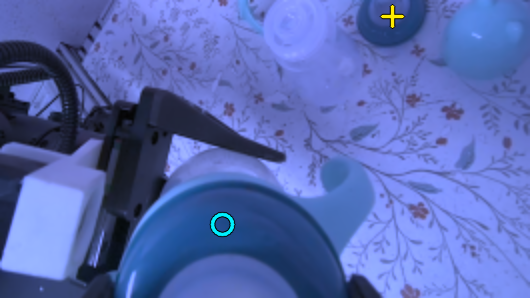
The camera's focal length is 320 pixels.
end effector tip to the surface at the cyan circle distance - 3 centimetres.
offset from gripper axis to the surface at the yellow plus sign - 17 centimetres to the right, then 3 centimetres up.
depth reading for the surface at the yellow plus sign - 33 centimetres.
